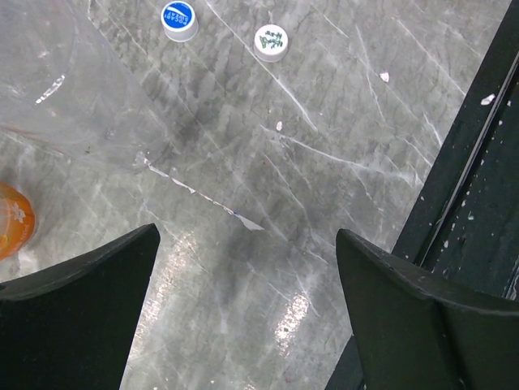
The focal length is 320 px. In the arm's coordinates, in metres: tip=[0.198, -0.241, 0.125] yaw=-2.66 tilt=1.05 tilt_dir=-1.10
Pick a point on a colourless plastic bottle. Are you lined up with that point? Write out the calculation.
Colourless plastic bottle: at (70, 97)
Where the gripper would land if lowered straight down: (247, 242)
Gap right in the image ≈ -0.076 m
Gap up in the image ≈ 0.055 m
Image right, in the arm's axes = (cos(yaw), sin(yaw)) = (cos(-2.66), sin(-2.66)) = (-0.886, -0.463)
Image up, in the arm's axes = (-sin(yaw), cos(yaw)) = (0.463, -0.886)
Move = gap right * image right + gap up * image up = -0.076 * (-0.886, -0.463) + 0.055 * (0.463, -0.886) = (0.093, -0.014) m
New position = tip + move = (0.198, -0.241) + (0.093, -0.014) = (0.291, -0.255) m
Length of the move = sqrt(0.093^2 + (-0.014)^2) = 0.094 m
Lined up (within 0.02 m)? 0.094 >= 0.02, so no
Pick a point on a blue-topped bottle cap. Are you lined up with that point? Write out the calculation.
Blue-topped bottle cap: at (177, 16)
Where the gripper would land if lowered straight down: (247, 242)
Gap right in the image ≈ -0.065 m
Gap up in the image ≈ 0.189 m
Image right, in the arm's axes = (cos(yaw), sin(yaw)) = (cos(-2.66), sin(-2.66)) = (-0.886, -0.463)
Image up, in the arm's axes = (-sin(yaw), cos(yaw)) = (0.463, -0.886)
Move = gap right * image right + gap up * image up = -0.065 * (-0.886, -0.463) + 0.189 * (0.463, -0.886) = (0.145, -0.137) m
New position = tip + move = (0.198, -0.241) + (0.145, -0.137) = (0.343, -0.378) m
Length of the move = sqrt(0.145^2 + (-0.137)^2) = 0.199 m
Lined up (within 0.02 m)? 0.199 >= 0.02, so no
